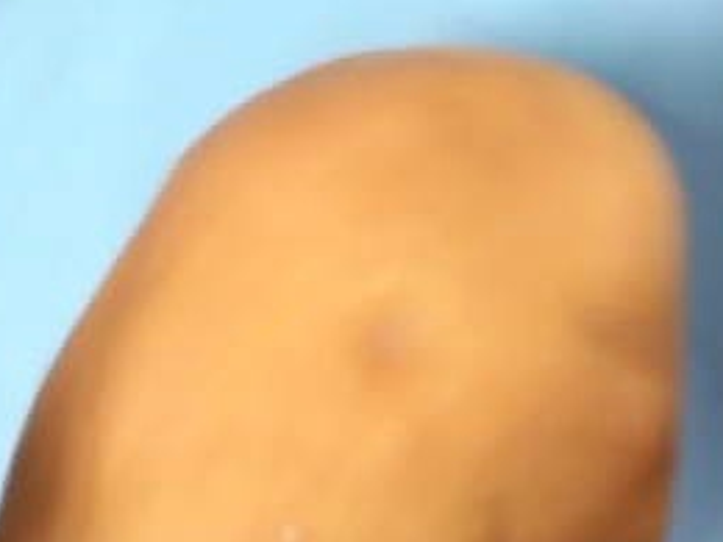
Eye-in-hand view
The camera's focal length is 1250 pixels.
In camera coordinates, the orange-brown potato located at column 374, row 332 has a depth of ten centimetres.
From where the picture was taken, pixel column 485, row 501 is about ten centimetres away.
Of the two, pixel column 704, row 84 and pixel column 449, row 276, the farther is pixel column 704, row 84.
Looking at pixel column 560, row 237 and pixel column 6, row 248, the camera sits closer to pixel column 560, row 237.
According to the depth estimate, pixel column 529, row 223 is ten centimetres from the camera.
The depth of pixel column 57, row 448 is eleven centimetres.
